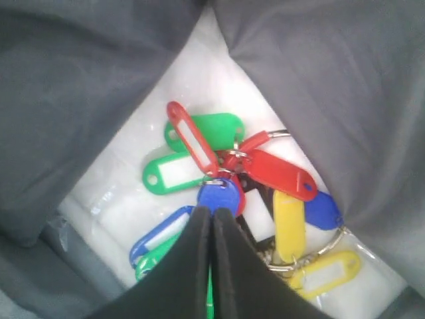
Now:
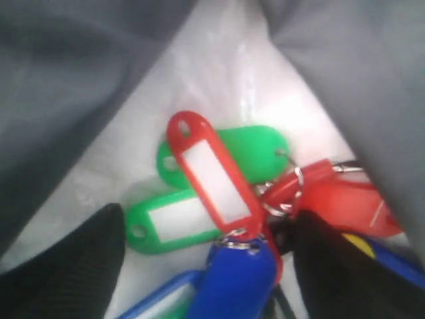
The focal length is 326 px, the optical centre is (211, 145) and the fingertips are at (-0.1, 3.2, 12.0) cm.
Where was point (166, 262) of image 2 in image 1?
[169, 200]
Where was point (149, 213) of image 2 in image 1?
[159, 167]
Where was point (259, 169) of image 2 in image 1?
[222, 142]
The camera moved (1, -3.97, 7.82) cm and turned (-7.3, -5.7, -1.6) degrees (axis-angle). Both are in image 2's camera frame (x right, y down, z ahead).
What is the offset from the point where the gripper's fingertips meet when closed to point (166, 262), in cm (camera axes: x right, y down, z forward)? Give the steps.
In image 1: (169, 200)
Lens distortion: small
Without the rotation = (169, 200) rotated by (7.3, 5.7, 1.6) degrees = (201, 157)
Disparity in y = 157 - 262 = -105 px
Pixels from centre = 157 - 145 = 12 px
Depth = (focal length · move down - pixels from centre · move ahead) / disparity = (326 · (-3.97) - 12 · 7.82) / (-105) = (-1294.22 - 93.84) / (-105) = -1388.06 / (-105) = 13.2 cm
Right of the camera = (x - centre x) · depth / focal length = (166 - 211) · 13.2 / 326 = -1.8 cm
Down from the camera = (y - centre y) · depth / focal length = (262 - 145) · 13.2 / 326 = 4.7 cm
From the fingertips = (right, down, depth) - fingertips = (-1.8, 4.7, 13.2) - (-0.1, 3.2, 12.0) = (-1.7, 1.5, 1.2) cm
Between the fingers? no
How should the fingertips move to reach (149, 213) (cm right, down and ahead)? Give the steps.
In image 1: (159, 167)
Lens distortion: small
Without the rotation = (159, 167) rotated by (7.3, 5.7, 1.6) degrees = (192, 124)
Disparity in y = 124 - 213 = -89 px
Pixels from centre = 124 - 145 = -21 px
Depth = (focal length · move down - pixels from centre · move ahead) / disparity = (326 · (-3.97) - (-21) · 7.82) / (-89) = (-1294.22 - (-164.22)) / (-89) = -1130 / (-89) = 12.7 cm
Right of the camera = (x - centre x) · depth / focal length = (149 - 211) · 12.7 / 326 = -2.4 cm
Down from the camera = (y - centre y) · depth / focal length = (213 - 145) · 12.7 / 326 = 2.6 cm
From the fingertips = (right, down, depth) - fingertips = (-2.4, 2.6, 12.7) - (-0.1, 3.2, 12.0) = (-2.3, -0.6, 0.7) cm
Between the fingers? maybe
